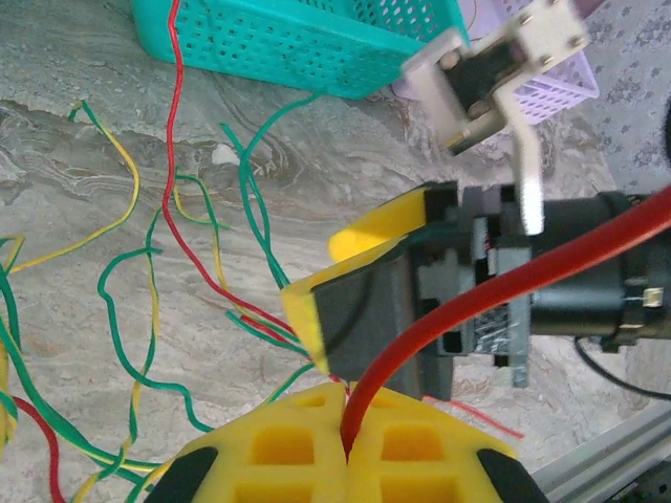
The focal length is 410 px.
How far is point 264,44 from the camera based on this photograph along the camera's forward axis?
0.28 m

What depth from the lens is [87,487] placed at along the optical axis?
0.678 ft

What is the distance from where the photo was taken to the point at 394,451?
71mm

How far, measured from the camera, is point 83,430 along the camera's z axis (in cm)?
21.4

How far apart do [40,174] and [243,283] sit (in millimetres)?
137

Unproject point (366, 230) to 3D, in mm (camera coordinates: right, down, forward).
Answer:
(14, -12, 228)

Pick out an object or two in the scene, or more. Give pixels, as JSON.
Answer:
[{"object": "red cable", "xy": [493, 283]}]

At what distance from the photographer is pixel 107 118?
0.892 feet

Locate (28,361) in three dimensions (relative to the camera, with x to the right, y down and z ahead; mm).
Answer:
(-163, 57, 212)

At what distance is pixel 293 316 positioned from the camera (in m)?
0.16

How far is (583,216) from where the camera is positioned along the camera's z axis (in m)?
0.15

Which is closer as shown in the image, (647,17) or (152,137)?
(152,137)

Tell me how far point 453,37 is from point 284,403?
0.13 m

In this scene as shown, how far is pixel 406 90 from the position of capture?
0.41 metres

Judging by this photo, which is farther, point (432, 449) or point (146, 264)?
point (146, 264)

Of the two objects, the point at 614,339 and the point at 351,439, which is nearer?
the point at 351,439

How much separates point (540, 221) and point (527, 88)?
35.0 centimetres

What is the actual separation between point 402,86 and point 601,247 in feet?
1.31
